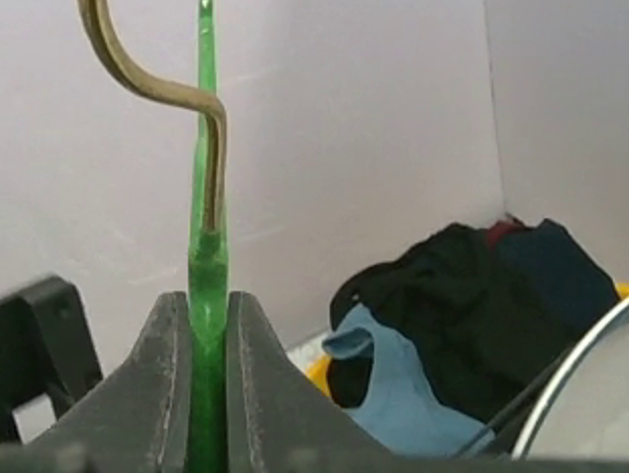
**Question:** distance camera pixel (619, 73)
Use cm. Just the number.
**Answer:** 83.8

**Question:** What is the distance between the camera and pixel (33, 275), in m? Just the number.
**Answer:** 0.810

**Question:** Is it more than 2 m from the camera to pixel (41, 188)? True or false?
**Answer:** False

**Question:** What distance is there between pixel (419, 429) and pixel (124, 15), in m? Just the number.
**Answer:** 0.470

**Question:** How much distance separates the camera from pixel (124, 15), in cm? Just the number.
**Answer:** 74.4

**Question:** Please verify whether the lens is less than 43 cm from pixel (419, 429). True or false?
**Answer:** False

